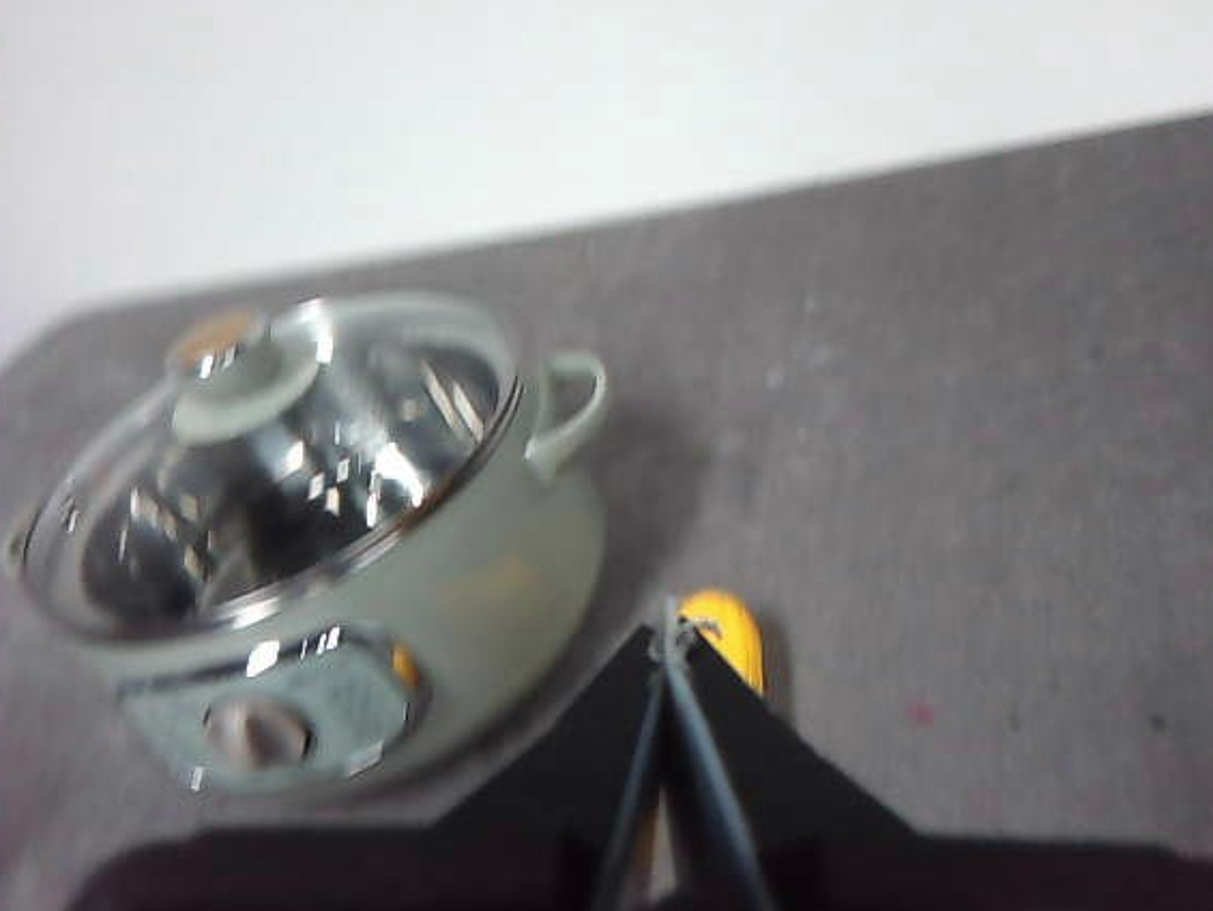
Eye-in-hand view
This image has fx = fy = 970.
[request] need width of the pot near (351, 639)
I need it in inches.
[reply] ~8.6 in
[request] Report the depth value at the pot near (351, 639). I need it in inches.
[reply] ~14.7 in
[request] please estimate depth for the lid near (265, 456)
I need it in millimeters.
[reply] ~531 mm
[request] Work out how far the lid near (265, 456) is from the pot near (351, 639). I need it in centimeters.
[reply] ~19.9 cm
